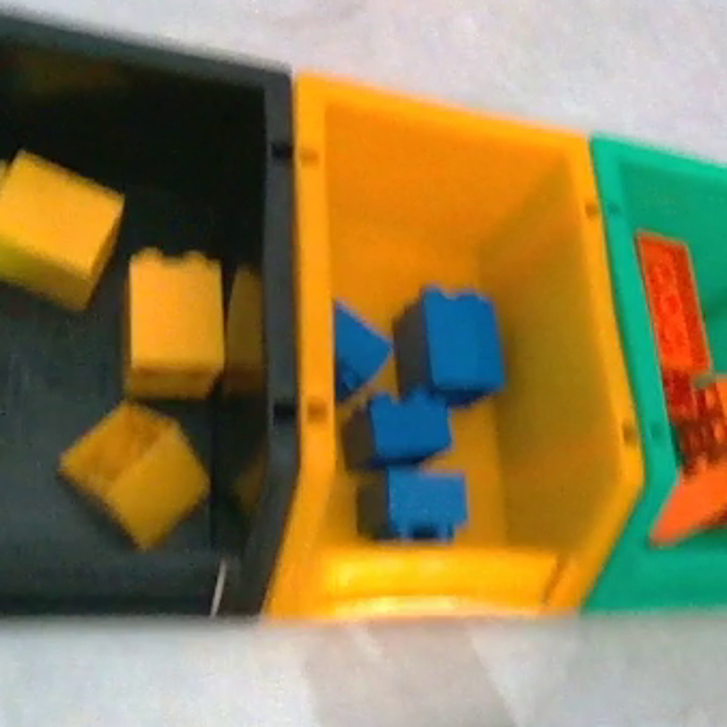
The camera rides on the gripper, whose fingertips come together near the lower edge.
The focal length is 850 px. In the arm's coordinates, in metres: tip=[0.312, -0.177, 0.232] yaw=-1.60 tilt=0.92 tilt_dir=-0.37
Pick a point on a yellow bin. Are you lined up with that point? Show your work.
Yellow bin: pixel (418, 194)
Going straight down, the gripper lands at: (121, 724)
Error right in the image ~ 0.091 m
Error up in the image ~ 0.200 m
Image right, in the arm's axes = (cos(yaw), sin(yaw)) = (cos(-1.60), sin(-1.60)) = (-0.029, -1.000)
Image up, in the arm's axes = (-sin(yaw), cos(yaw)) = (1.000, -0.029)
Move = error right * image right + error up * image up = 0.091 * (-0.029, -1.000) + 0.200 * (1.000, -0.029) = (0.197, -0.097) m
New position = tip + move = (0.312, -0.177) + (0.197, -0.097) = (0.509, -0.274) m
Length of the move = sqrt(0.197**2 + (-0.097)**2) = 0.220 m
Lined up (within 0.02 m)? 0.220 >= 0.02, so no
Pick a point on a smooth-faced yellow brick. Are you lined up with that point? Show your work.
Smooth-faced yellow brick: pixel (175, 334)
Going straight down, the gripper lands at: (121, 724)
Error right in the image ~ 0.000 m
Error up in the image ~ 0.124 m
Image right, in the arm's axes = (cos(yaw), sin(yaw)) = (cos(-1.60), sin(-1.60)) = (-0.029, -1.000)
Image up, in the arm's axes = (-sin(yaw), cos(yaw)) = (1.000, -0.029)
Move = error right * image right + error up * image up = 0.000 * (-0.029, -1.000) + 0.124 * (1.000, -0.029) = (0.124, -0.004) m
New position = tip + move = (0.312, -0.177) + (0.124, -0.004) = (0.436, -0.181) m
Length of the move = sqrt(0.124**2 + (-0.004)**2) = 0.124 m
Lined up (within 0.02 m)? 0.124 >= 0.02, so no
